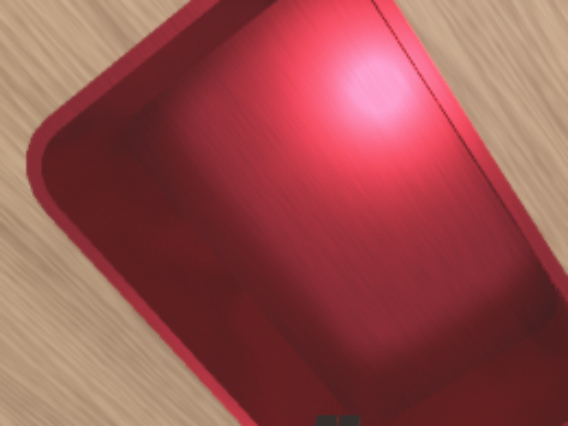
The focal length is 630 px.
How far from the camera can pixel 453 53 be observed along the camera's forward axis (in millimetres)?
270

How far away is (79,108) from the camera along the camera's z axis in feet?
0.73

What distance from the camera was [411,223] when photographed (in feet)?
0.95

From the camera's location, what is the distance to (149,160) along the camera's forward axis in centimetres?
30.1

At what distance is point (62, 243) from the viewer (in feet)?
1.06

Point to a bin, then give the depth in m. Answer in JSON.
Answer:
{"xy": [326, 230], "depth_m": 0.296}
